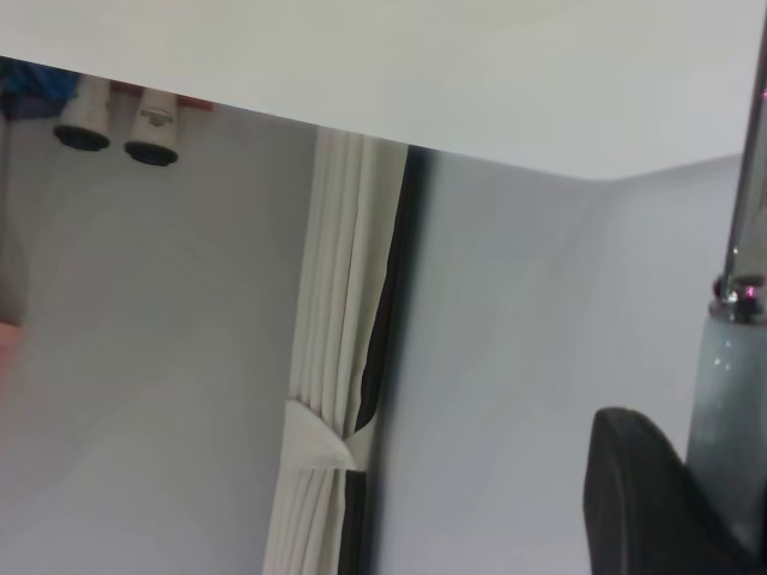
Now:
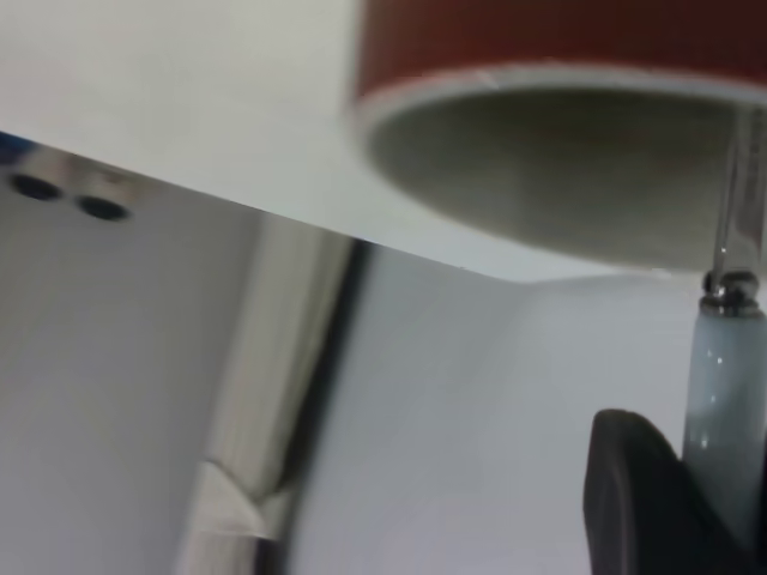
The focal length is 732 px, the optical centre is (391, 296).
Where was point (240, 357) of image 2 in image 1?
[309, 293]
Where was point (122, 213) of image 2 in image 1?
[171, 158]
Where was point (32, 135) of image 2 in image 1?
[84, 68]
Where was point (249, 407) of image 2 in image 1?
[324, 342]
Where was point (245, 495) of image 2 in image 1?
[330, 429]
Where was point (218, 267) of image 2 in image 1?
[274, 204]
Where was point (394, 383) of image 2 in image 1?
[477, 304]
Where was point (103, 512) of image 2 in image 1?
[191, 456]
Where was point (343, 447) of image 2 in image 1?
[426, 374]
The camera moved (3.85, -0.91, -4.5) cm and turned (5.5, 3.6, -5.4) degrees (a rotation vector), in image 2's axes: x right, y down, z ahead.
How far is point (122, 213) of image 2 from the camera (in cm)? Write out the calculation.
Match in image 1: (171, 158)
Lens distortion: small
Without the rotation = (171, 158) rotated by (-5.5, -3.6, 5.4) degrees = (134, 205)
Parallax in x = 134 - 122 = 12 px
Pixels from centre = 134 - 391 = -257 px
Depth = (focal length * move right - pixels from centre * move ahead) / parallax = (732 * 3.85 - (-257) * (-4.5)) / 12 = (2818.2 - 1156.5) / 12 = 1661.7 / 12 = 138.5 cm
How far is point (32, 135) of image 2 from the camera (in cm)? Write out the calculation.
Match in image 1: (84, 68)
Lens distortion: small
Without the rotation = (84, 68) rotated by (-5.5, -3.6, 5.4) degrees = (57, 108)
Parallax in y = 108 - 135 = -27 px
Pixels from centre = 108 - 296 = -188 px
Depth = (focal length * move down - pixels from centre * move ahead) / parallax = (732 * (-0.91) - (-188) * (-4.5)) / (-27) = (-666.12 - 846) / (-27) = -1512.12 / (-27) = 56.0 cm
